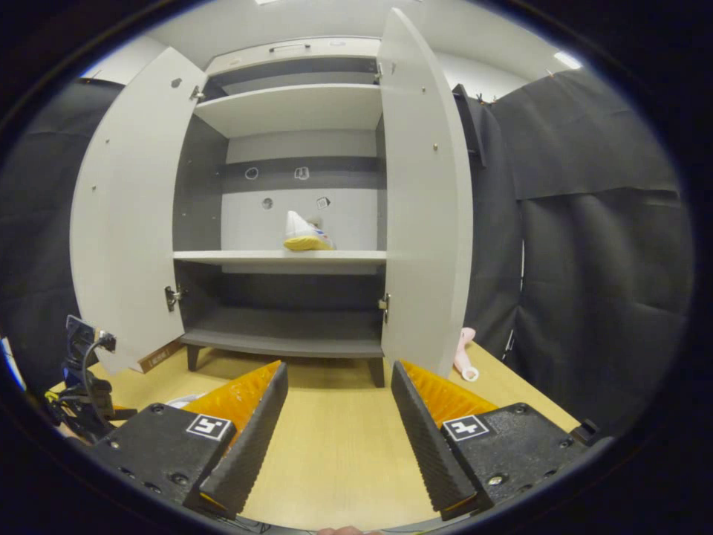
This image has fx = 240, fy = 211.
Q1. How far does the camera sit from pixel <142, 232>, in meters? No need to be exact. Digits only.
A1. 0.30

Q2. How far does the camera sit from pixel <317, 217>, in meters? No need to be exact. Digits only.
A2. 0.68

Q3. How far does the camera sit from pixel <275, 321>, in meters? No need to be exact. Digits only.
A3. 0.56

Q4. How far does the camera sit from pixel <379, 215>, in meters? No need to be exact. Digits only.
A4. 0.66

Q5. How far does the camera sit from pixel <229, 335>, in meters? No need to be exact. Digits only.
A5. 0.45

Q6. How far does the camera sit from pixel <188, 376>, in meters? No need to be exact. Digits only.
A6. 0.41

